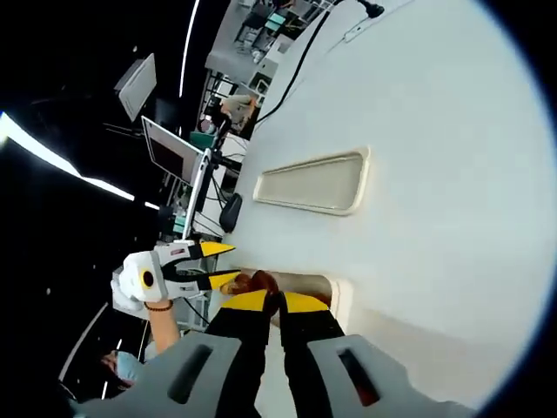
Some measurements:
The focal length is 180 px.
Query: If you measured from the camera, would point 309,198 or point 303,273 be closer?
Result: Point 303,273
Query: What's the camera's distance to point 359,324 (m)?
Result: 0.079 metres
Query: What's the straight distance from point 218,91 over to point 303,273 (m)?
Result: 5.162 metres
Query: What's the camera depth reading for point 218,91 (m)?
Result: 3.929 metres
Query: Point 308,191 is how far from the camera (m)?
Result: 0.166 metres
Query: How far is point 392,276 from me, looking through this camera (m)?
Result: 0.074 metres
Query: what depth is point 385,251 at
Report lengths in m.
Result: 0.082 metres
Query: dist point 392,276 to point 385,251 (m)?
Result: 0.014 metres
